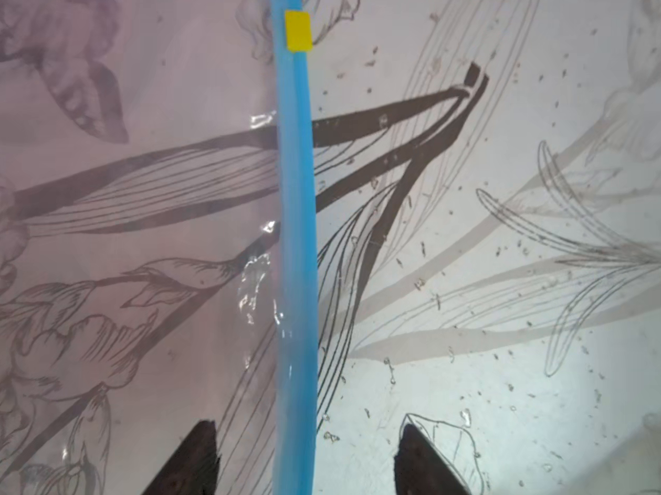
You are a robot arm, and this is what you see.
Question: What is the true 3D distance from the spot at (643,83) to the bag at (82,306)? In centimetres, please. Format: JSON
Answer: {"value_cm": 23.4}

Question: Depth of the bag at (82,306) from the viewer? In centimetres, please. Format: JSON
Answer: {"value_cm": 13.0}

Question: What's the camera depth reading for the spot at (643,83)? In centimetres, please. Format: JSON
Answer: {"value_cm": 14.7}

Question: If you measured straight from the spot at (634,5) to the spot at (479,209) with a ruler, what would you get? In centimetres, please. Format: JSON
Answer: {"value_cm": 9.8}

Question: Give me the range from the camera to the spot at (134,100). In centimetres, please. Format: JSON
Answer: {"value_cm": 13.2}

